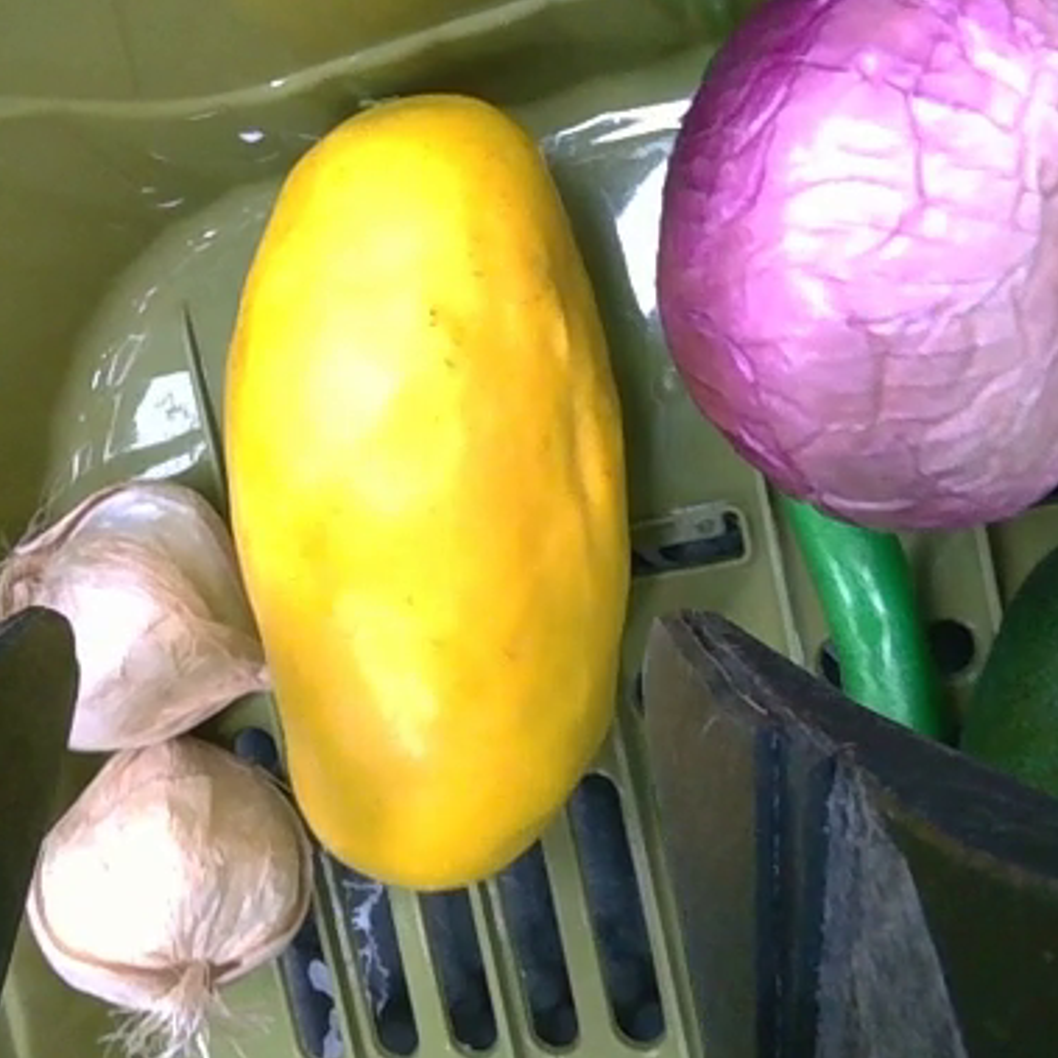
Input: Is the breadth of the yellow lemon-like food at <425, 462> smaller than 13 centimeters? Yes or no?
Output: yes
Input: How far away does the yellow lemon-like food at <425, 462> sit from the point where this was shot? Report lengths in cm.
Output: 15.9
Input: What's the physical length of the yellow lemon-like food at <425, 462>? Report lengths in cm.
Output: 11.2
